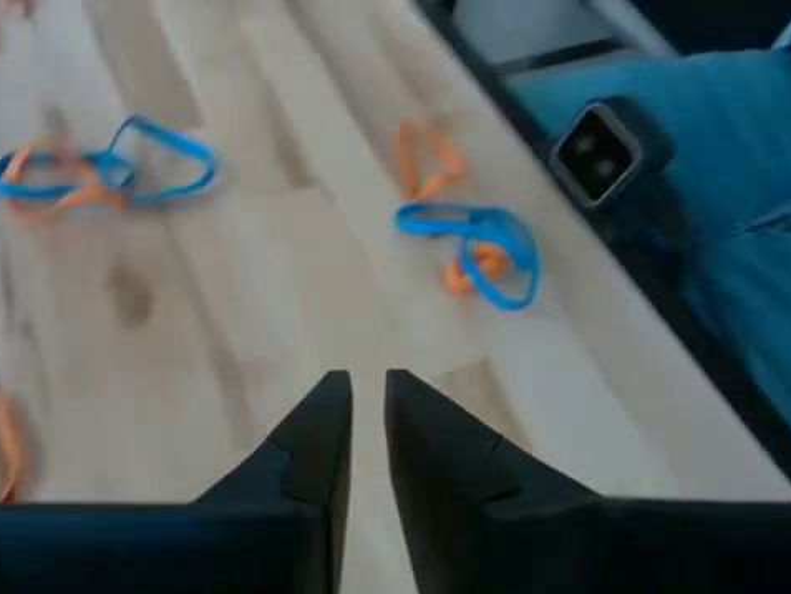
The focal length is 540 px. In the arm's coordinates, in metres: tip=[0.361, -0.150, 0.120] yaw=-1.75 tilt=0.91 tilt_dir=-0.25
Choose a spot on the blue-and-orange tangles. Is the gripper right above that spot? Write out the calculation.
Blue-and-orange tangles: at (470, 248)
Spot straight below the gripper: (324, 516)
Gap right in the image ~ 0.074 m
Gap up in the image ~ 0.128 m
Image right, in the arm's axes = (cos(yaw), sin(yaw)) = (cos(-1.75), sin(-1.75)) = (-0.178, -0.984)
Image up, in the arm's axes = (-sin(yaw), cos(yaw)) = (0.984, -0.178)
Move = gap right * image right + gap up * image up = 0.074 * (-0.178, -0.984) + 0.128 * (0.984, -0.178) = (0.113, -0.096) m
Goal = tip + move = (0.361, -0.150) + (0.113, -0.096) = (0.474, -0.246) m
Length of the move = sqrt(0.113**2 + (-0.096)**2) = 0.148 m
Lined up (within 0.02 m)? 0.148 >= 0.02, so no
